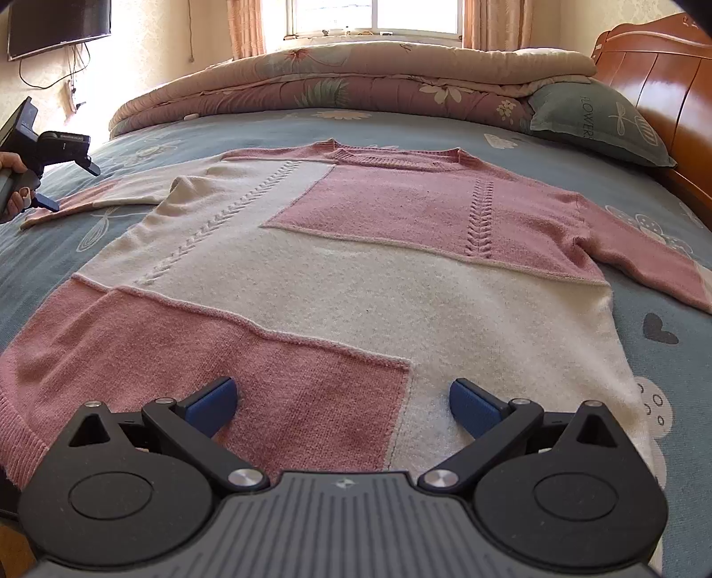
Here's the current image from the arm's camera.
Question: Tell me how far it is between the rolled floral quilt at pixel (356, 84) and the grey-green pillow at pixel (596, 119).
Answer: approx 67.1 cm

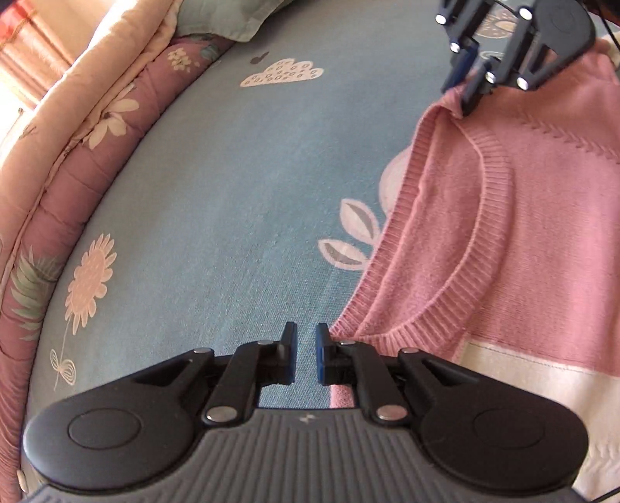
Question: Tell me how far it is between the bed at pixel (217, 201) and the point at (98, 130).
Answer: approx 36.2 cm

